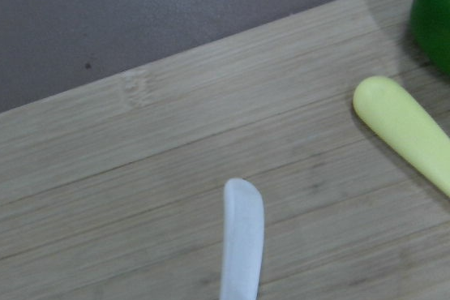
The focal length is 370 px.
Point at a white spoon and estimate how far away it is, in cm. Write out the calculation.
Location: (243, 239)
Edge pixels: (223, 254), (261, 256)
Size in the image = sqrt((261 - 223)**2 + (256 - 254)**2) = 38 px
Physical size ~ 1.6 cm
Depth = focal length * physical size / size in the image = 370 * 1.6 / 38 = 15.6 cm
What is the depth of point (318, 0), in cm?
19.0
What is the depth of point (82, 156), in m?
0.169
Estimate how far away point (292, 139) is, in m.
0.166
